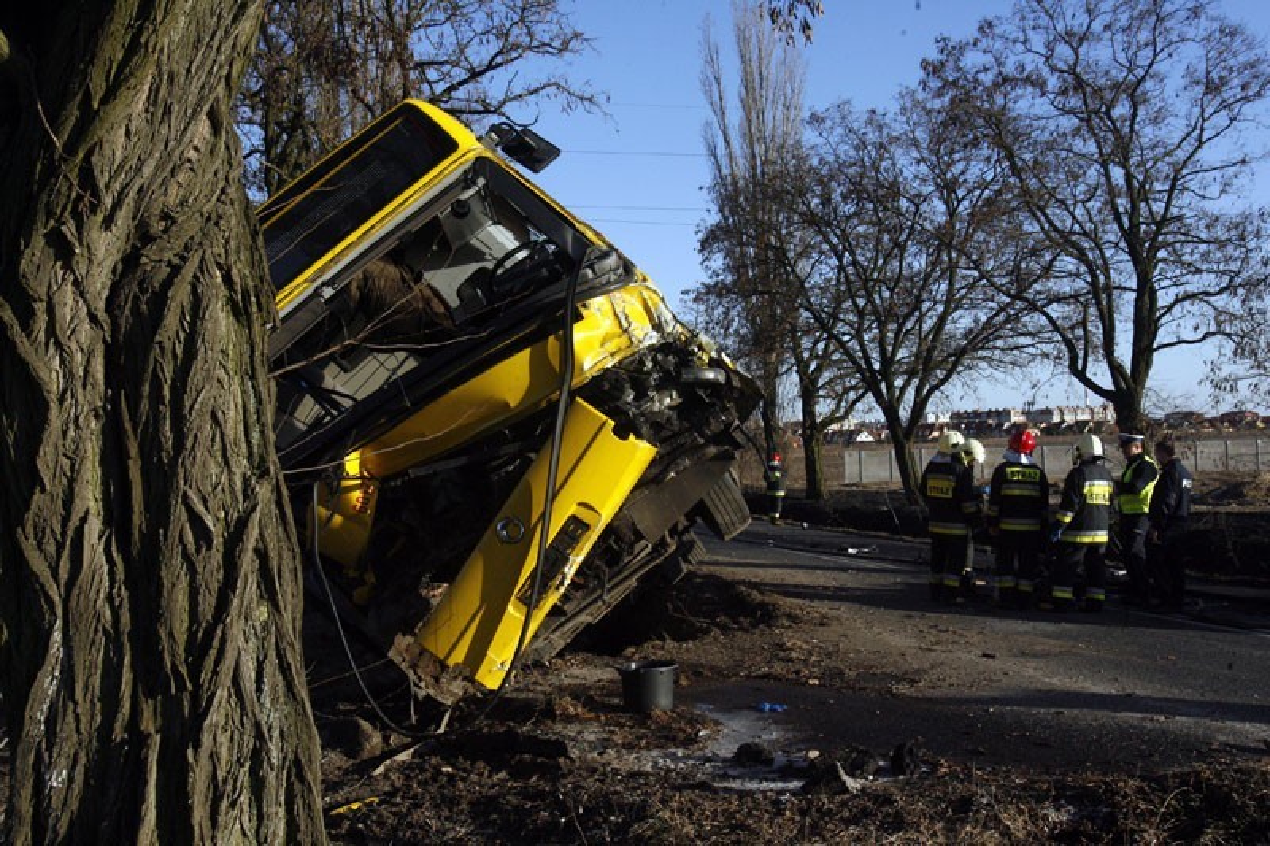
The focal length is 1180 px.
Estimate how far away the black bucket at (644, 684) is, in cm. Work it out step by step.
Endpoints: (620, 679), (677, 679)
Physical size ~ 29.6 cm
Apparent size = 677 - 620 = 57 px
Distance from the camera = focal length * physical size / apparent size = 1180 * 29.6 / 57 = 612.8 cm
